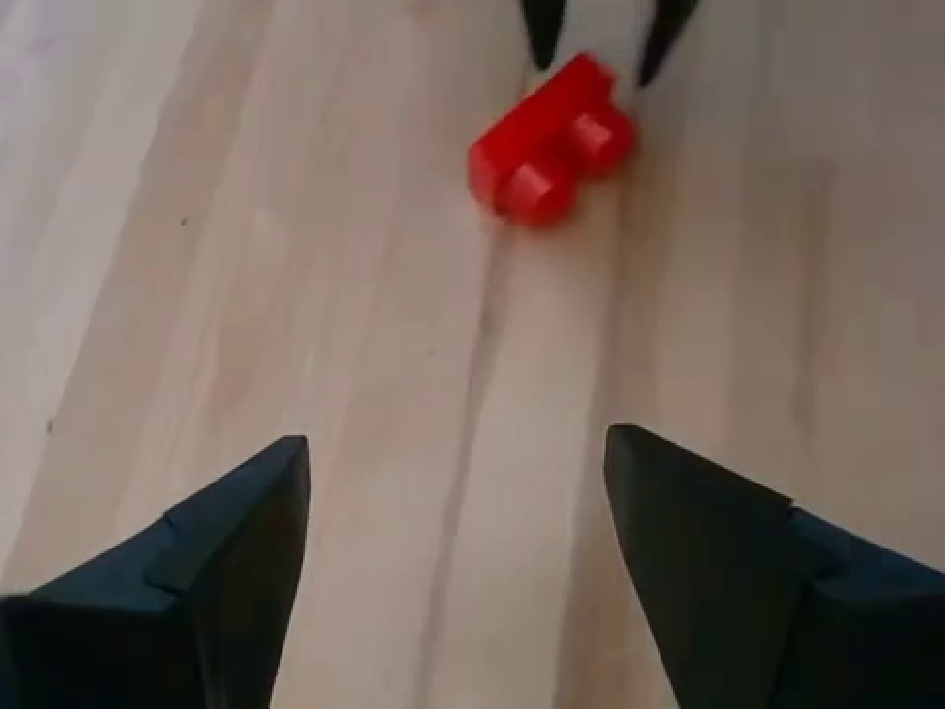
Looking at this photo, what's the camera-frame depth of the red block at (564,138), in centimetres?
approximately 25.9 cm
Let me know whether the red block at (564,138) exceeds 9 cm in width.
no
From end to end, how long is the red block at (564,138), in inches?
approximately 2.5 in
